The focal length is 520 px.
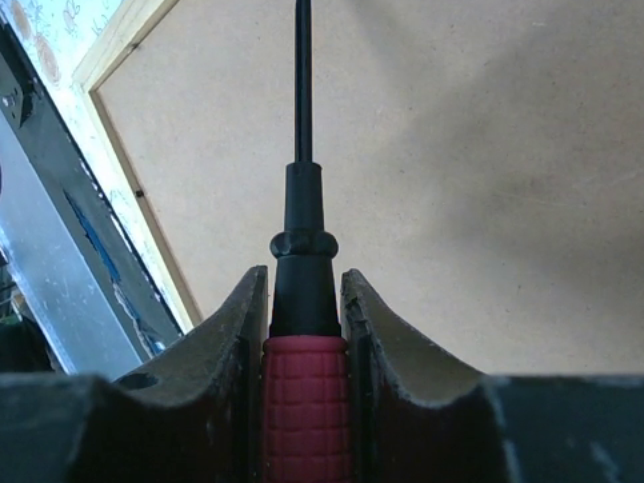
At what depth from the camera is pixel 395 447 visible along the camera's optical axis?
6.3cm

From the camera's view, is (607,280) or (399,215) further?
(399,215)

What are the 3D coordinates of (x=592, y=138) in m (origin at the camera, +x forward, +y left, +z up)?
(0.119, -0.062, 0.024)

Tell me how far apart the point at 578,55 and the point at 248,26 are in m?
0.115

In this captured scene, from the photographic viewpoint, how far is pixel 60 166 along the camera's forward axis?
1.378 ft

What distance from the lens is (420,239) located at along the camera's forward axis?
16.9 centimetres

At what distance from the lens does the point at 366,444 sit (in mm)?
94

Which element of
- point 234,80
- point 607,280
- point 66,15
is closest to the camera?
point 607,280

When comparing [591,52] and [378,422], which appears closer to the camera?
[378,422]

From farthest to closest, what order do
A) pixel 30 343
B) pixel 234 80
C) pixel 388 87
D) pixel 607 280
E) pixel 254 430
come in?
1. pixel 30 343
2. pixel 234 80
3. pixel 388 87
4. pixel 607 280
5. pixel 254 430

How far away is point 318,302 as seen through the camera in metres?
0.115

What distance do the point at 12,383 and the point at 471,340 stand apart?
0.512 ft

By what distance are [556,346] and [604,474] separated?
13.0cm

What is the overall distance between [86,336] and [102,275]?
19.5cm

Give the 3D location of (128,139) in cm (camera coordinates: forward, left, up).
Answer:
(29.3, 11.0, 5.8)

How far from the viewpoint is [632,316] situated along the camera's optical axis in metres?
0.131

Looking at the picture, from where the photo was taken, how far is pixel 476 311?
0.166 meters

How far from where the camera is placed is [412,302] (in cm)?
18.5

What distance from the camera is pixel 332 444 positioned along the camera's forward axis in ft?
0.350

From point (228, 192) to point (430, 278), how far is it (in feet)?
0.358

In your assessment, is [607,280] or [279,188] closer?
[607,280]

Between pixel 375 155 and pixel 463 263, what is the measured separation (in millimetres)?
44

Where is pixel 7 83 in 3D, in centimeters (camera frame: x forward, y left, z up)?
(41.2, 25.6, 12.8)
